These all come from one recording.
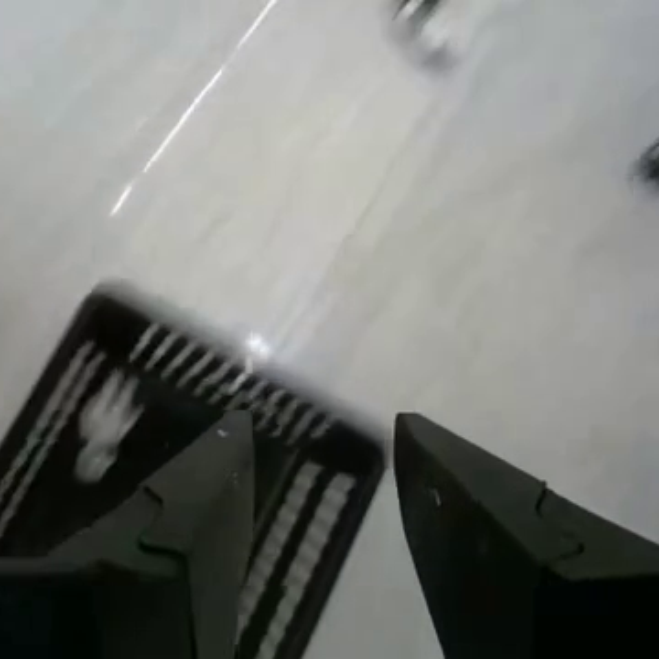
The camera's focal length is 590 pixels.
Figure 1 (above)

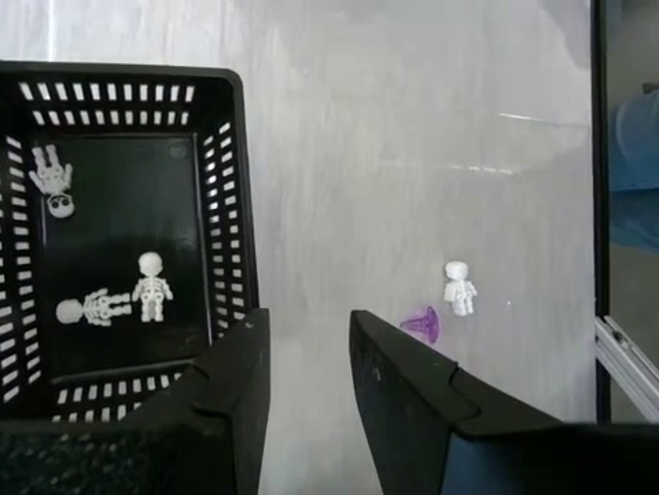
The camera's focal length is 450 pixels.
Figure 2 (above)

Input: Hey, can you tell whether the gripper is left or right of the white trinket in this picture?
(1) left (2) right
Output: 1
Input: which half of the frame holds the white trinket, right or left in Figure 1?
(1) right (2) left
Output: 2
